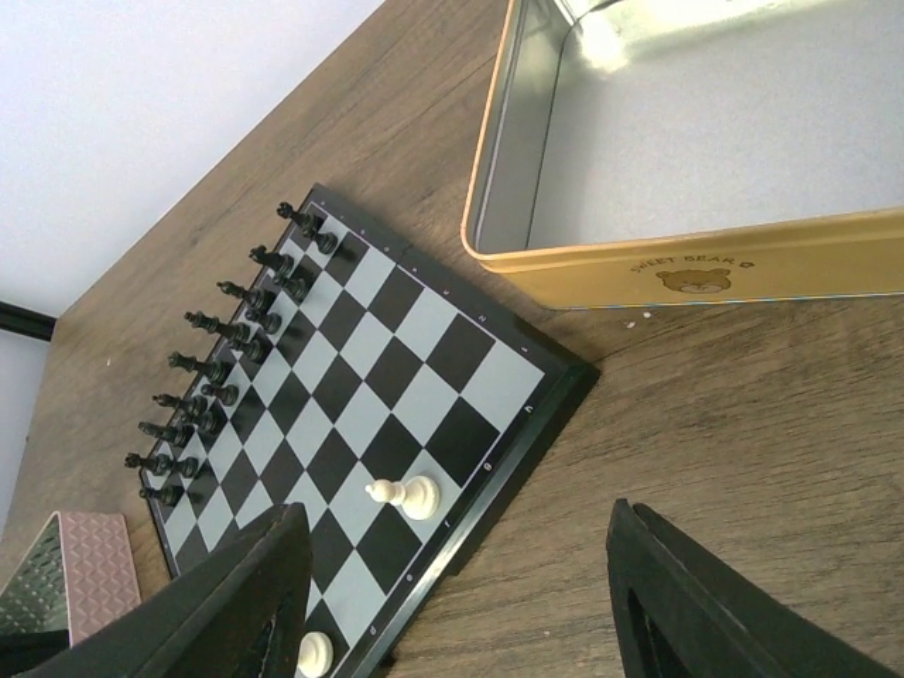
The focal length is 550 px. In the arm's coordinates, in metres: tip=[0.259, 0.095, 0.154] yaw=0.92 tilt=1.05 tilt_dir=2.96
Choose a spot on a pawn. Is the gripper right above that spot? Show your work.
Pawn: at (415, 495)
Where the gripper would land: (700, 571)
Error right in the picture ≈ -0.113 m
Error up in the picture ≈ 0.035 m
Picture right, in the arm's axes = (cos(yaw), sin(yaw)) = (cos(0.92), sin(0.92)) = (0.606, 0.796)
Picture up, in the arm's axes = (-sin(yaw), cos(yaw)) = (-0.796, 0.606)
Move = error right × picture right + error up × picture up = -0.113 × (0.606, 0.796) + 0.035 × (-0.796, 0.606) = (-0.096, -0.069) m
Target = tip + move = (0.259, 0.095) + (-0.096, -0.069) = (0.163, 0.026) m
Distance to move = √((-0.096)² + (-0.069)²) = 0.118 m
Lined up (within 0.02 m)? 0.118 ≥ 0.02, so no
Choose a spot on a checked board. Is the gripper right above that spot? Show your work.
Checked board: at (397, 375)
Where the gripper would land: (700, 571)
Error right in the picture ≈ -0.133 m
Error up in the picture ≈ 0.101 m
Picture right, in the arm's axes = (cos(yaw), sin(yaw)) = (cos(0.92), sin(0.92)) = (0.606, 0.796)
Picture up, in the arm's axes = (-sin(yaw), cos(yaw)) = (-0.796, 0.606)
Move = error right × picture right + error up × picture up = -0.133 × (0.606, 0.796) + 0.101 × (-0.796, 0.606) = (-0.161, -0.045) m
Target = tip + move = (0.259, 0.095) + (-0.161, -0.045) = (0.098, 0.050) m
Distance to move = √((-0.161)² + (-0.045)²) = 0.167 m
Lined up (within 0.02 m)? 0.167 ≥ 0.02, so no
